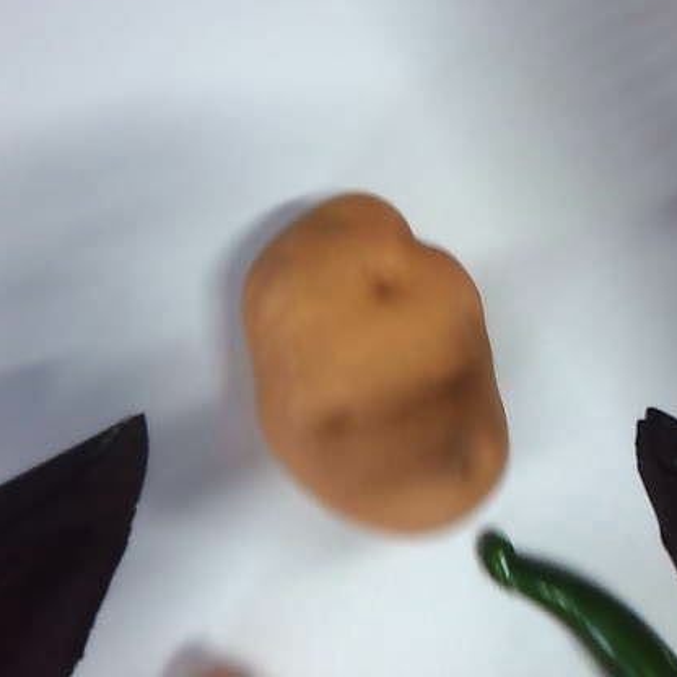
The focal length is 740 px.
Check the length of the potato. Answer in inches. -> ~3.6 in
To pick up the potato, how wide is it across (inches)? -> ~2.5 in
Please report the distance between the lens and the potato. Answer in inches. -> ~7.0 in
